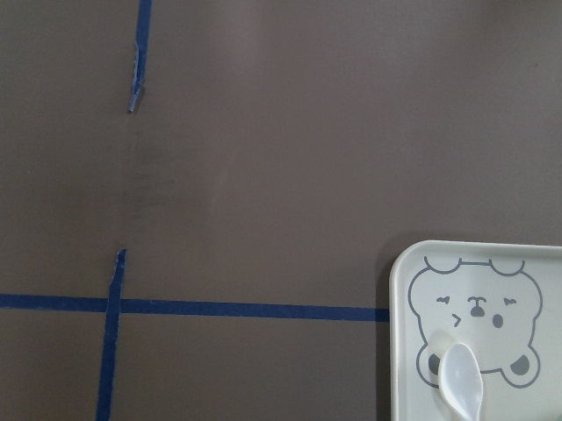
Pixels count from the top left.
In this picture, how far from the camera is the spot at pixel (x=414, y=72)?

0.349 m or so.

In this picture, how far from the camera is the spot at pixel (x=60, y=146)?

0.304 m or so.

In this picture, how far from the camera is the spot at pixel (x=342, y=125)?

0.333 m or so.

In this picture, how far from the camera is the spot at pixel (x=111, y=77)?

0.317 m or so.

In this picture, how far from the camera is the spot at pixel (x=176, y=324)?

0.294 m or so.

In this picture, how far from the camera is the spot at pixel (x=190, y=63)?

0.327 m or so.

